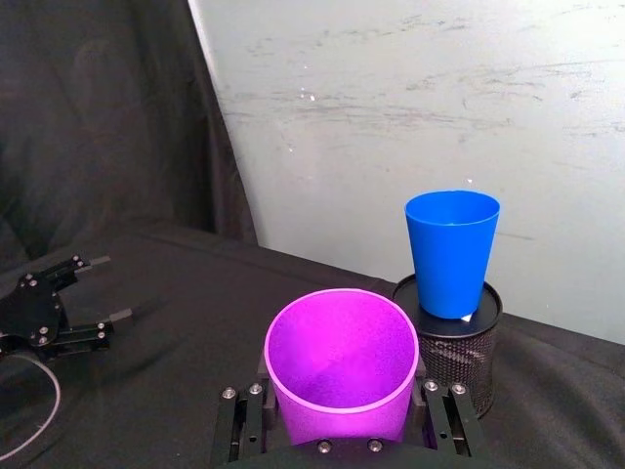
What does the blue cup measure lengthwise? 3.8 inches
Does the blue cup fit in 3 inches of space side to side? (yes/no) yes
